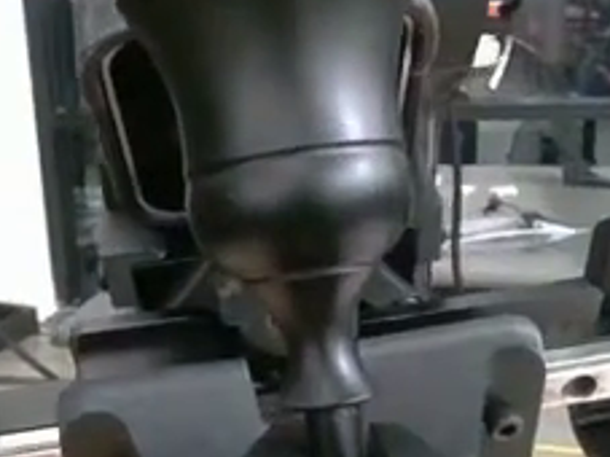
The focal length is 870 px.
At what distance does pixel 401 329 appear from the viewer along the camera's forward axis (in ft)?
0.470

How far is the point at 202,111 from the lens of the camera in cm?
10.3

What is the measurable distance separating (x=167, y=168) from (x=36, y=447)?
5.4cm

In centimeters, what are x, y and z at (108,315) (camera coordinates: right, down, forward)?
(-3.6, 1.6, 15.7)

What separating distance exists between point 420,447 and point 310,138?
37 mm

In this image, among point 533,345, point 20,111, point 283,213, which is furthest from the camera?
point 20,111

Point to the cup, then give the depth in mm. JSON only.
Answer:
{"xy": [323, 372], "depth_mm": 101}

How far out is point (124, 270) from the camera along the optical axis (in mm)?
151

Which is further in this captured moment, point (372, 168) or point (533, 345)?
point (533, 345)

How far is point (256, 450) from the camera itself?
93 mm

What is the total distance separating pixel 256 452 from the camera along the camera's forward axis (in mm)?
92

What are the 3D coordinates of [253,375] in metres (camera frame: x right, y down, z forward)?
(-0.008, 0.023, 0.137)

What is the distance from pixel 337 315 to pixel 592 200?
112.8cm

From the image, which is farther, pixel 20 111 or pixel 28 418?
pixel 20 111

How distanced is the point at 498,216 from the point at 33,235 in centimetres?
281.3

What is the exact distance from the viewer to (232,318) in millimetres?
148

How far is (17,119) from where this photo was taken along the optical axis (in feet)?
11.354

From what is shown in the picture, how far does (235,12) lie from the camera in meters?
0.101
